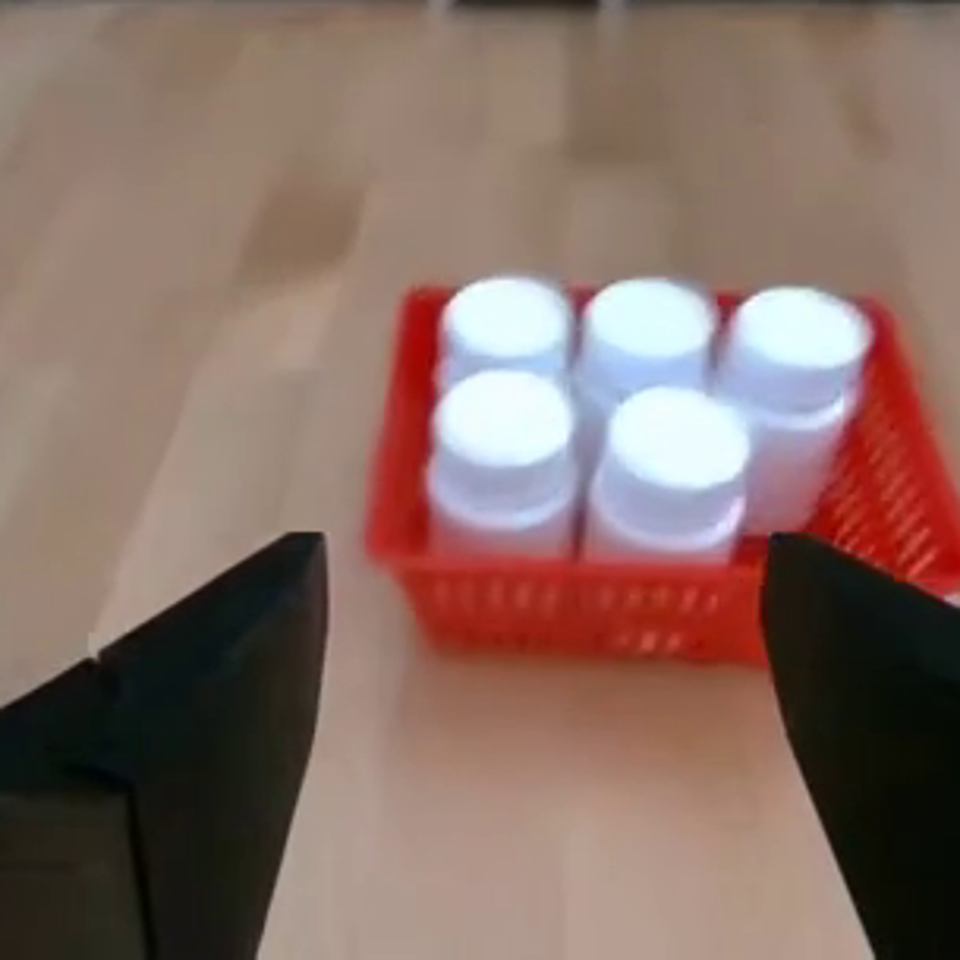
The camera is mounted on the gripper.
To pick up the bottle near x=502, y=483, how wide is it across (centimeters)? 3.6cm.
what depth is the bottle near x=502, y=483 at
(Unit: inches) 9.7in.
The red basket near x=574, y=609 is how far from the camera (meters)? 0.257m.
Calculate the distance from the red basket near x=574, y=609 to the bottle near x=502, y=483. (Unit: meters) 0.039m.
